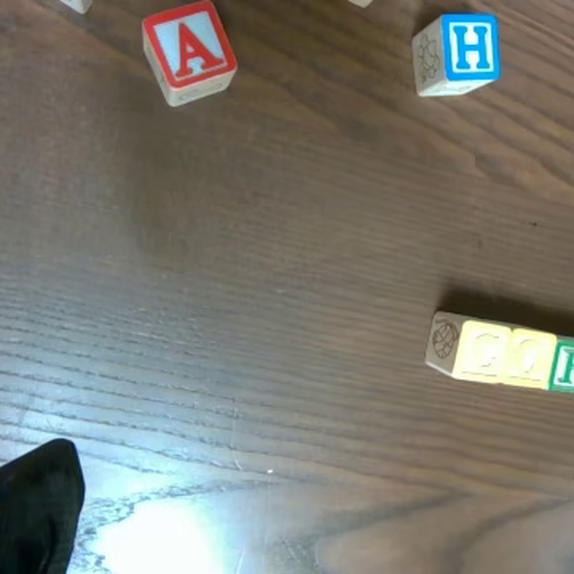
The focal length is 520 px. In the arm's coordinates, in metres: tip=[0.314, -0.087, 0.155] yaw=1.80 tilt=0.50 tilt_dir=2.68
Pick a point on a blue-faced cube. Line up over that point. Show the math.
Blue-faced cube: at (455, 48)
Going straight down, the gripper lands at: (210, 332)
Offset right in the picture ~ 0.107 m
Offset up in the picture ~ 0.134 m
Picture right, in the arm's axes = (cos(yaw), sin(yaw)) = (cos(1.80), sin(1.80)) = (-0.227, 0.974)
Picture up, in the arm's axes = (-sin(yaw), cos(yaw)) = (-0.974, -0.227)
Move = offset right * picture right + offset up * picture up = 0.107 * (-0.227, 0.974) + 0.134 * (-0.974, -0.227) = (-0.155, 0.074) m
Target = tip + move = (0.314, -0.087) + (-0.155, 0.074) = (0.159, -0.013) m
Distance to move = sqrt((-0.155)**2 + 0.074**2) = 0.172 m
Already lined up (within 0.02 m)? 0.172 >= 0.02, so no
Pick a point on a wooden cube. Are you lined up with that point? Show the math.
Wooden cube: at (188, 53)
Going straight down, the gripper lands at: (210, 332)
Offset right in the picture ~ -0.013 m
Offset up in the picture ~ 0.118 m
Picture right, in the arm's axes = (cos(yaw), sin(yaw)) = (cos(1.80), sin(1.80)) = (-0.227, 0.974)
Picture up, in the arm's axes = (-sin(yaw), cos(yaw)) = (-0.974, -0.227)
Move = offset right * picture right + offset up * picture up = -0.013 * (-0.227, 0.974) + 0.118 * (-0.974, -0.227) = (-0.112, -0.039) m
Target = tip + move = (0.314, -0.087) + (-0.112, -0.039) = (0.202, -0.126) m
Distance to move = sqrt((-0.112)**2 + (-0.039)**2) = 0.119 m
Lined up (within 0.02 m)? 0.119 >= 0.02, so no
